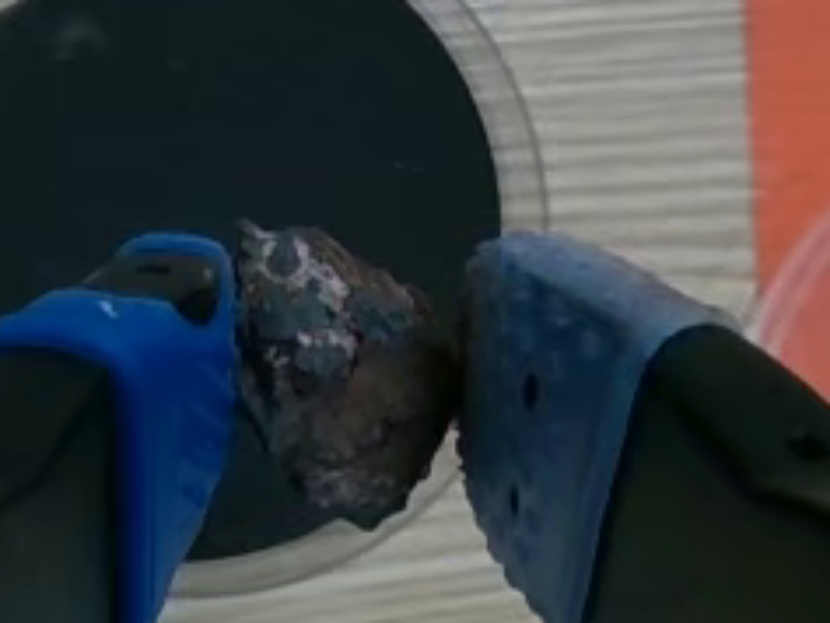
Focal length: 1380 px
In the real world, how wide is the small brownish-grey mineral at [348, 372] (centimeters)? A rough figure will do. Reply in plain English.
Maybe 2 cm.
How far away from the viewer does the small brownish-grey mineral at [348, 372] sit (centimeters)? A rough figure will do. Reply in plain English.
Approximately 14 cm.
